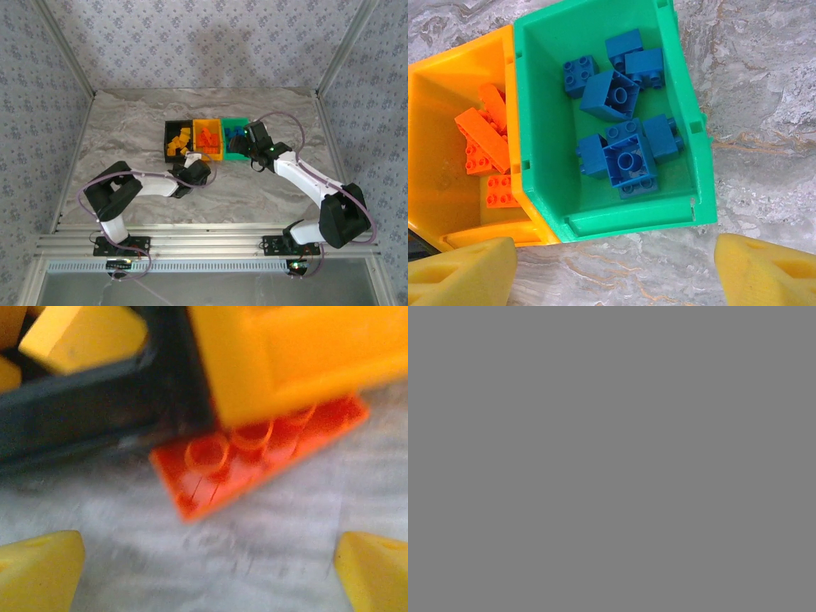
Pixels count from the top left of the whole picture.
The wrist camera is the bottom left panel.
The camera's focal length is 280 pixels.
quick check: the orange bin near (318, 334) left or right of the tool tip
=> right
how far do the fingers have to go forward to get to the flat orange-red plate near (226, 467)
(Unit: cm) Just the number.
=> 0.6
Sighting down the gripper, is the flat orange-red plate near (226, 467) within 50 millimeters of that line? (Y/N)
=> Y.
